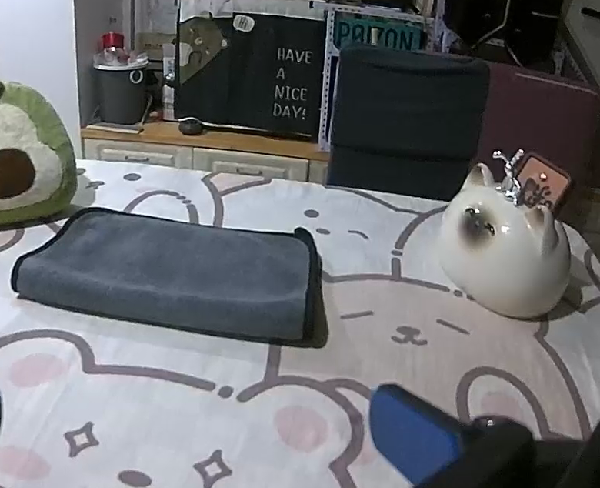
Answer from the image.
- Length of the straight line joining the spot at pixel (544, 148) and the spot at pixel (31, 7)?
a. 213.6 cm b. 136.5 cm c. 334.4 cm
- a. 213.6 cm
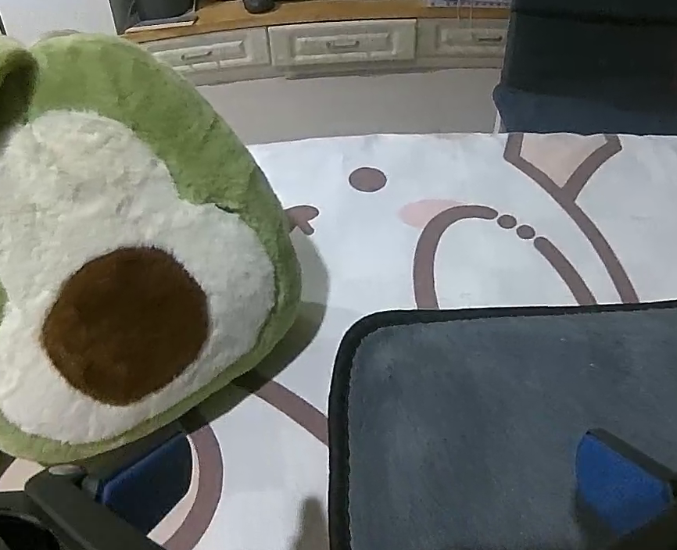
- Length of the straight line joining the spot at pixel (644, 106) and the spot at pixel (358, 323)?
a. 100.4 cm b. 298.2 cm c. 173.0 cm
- a. 100.4 cm
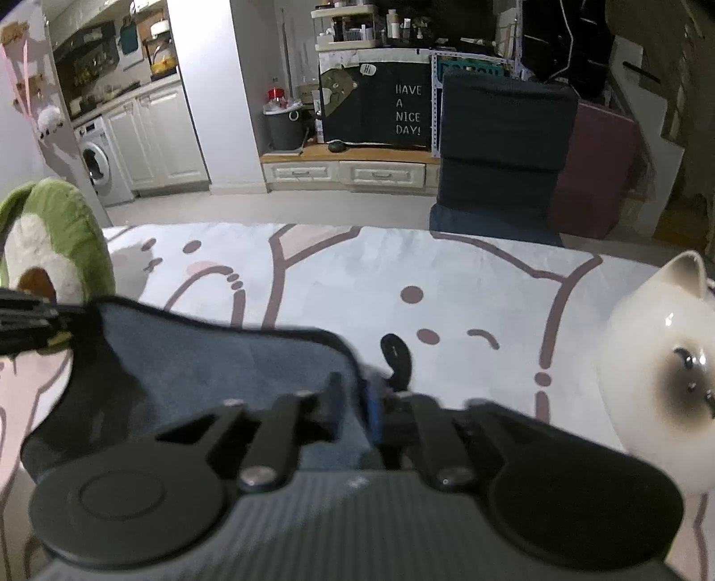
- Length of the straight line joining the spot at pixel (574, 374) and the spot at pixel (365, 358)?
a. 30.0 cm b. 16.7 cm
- b. 16.7 cm
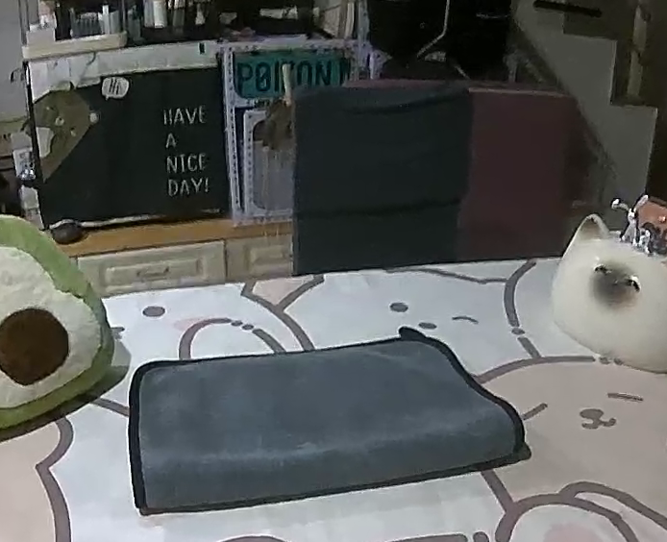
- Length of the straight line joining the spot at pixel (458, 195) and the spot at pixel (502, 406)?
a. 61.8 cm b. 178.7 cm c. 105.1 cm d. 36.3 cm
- c. 105.1 cm
